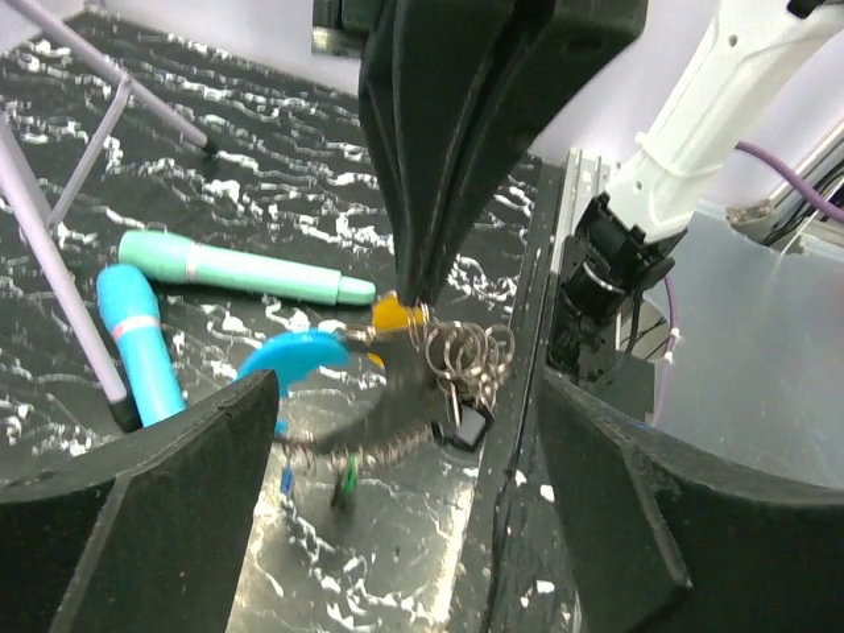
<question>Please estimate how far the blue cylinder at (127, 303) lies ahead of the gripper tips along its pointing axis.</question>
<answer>20.1 centimeters.</answer>
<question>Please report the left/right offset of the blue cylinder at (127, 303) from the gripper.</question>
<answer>Left by 23.5 centimeters.</answer>
